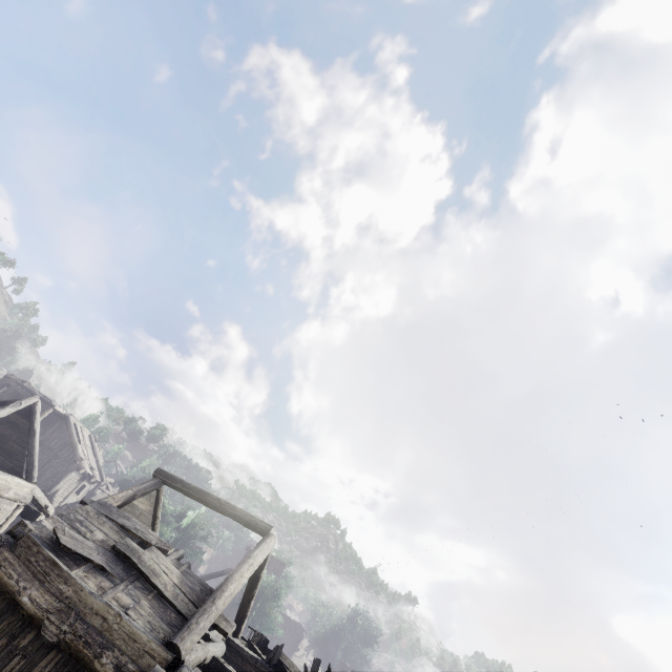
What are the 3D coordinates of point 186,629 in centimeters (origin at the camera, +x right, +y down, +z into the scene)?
(-308, 605, 693)

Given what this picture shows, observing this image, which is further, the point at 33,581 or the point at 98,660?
the point at 33,581

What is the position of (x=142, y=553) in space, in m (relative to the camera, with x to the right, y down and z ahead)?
(-4.83, 5.44, 8.38)

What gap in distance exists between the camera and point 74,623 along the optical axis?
654cm

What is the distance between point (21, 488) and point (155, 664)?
14.6 metres

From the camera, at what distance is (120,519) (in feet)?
30.7

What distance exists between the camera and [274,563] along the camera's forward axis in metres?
45.3

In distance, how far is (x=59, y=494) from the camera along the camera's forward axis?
30.4 meters

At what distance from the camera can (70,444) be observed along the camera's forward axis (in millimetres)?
32188

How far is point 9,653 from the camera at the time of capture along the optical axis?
6.24 m

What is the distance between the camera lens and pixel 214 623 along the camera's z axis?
782 centimetres

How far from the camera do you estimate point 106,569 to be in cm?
765

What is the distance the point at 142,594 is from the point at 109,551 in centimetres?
145

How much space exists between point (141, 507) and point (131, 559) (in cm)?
451

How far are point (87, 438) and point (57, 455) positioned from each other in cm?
528

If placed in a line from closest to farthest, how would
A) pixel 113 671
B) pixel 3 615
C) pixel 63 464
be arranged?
pixel 113 671
pixel 3 615
pixel 63 464

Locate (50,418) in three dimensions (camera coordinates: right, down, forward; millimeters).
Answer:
(-28396, 8210, 33469)

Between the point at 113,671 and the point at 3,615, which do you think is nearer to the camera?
the point at 113,671

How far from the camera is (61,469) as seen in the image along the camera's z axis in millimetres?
30594

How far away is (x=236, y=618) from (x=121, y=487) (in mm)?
40933

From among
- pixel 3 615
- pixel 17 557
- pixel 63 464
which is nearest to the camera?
pixel 3 615

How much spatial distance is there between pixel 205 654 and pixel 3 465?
15.8 metres

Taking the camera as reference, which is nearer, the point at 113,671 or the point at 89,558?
the point at 113,671
